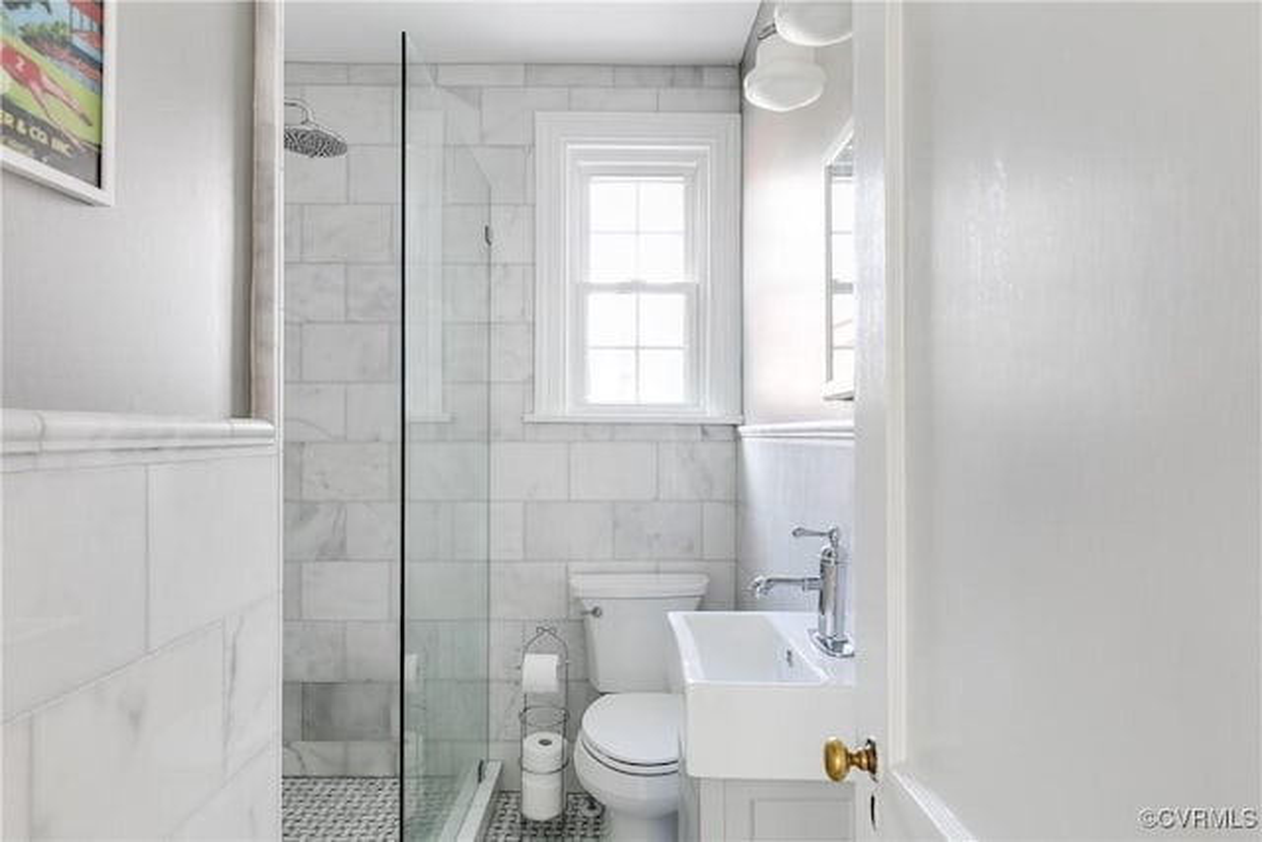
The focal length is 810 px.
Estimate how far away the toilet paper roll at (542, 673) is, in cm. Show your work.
Endpoints: (540, 653), (540, 694)
True size ≈ 13.6 cm
Size in pixels = 694 - 653 = 41 px
Distance = focal length * true size / size in pixels = 810 * 13.6 / 41 = 268.7 cm
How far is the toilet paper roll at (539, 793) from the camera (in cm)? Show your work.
Endpoints: (539, 773), (539, 822)
True size ≈ 15.9 cm
Size in pixels = 822 - 773 = 49 px
Distance = focal length * true size / size in pixels = 810 * 15.9 / 49 = 262.8 cm
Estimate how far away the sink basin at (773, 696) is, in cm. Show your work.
Endpoints: (682, 696), (855, 696)
True size ≈ 29.9 cm
Size in pixels = 855 - 682 = 173 px
Distance = focal length * true size / size in pixels = 810 * 29.9 / 173 = 140.0 cm
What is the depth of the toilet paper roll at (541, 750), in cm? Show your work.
Endpoints: (521, 753), (565, 753)
True size ≈ 14.3 cm
Size in pixels = 565 - 521 = 44 px
Distance = focal length * true size / size in pixels = 810 * 14.3 / 44 = 263.2 cm
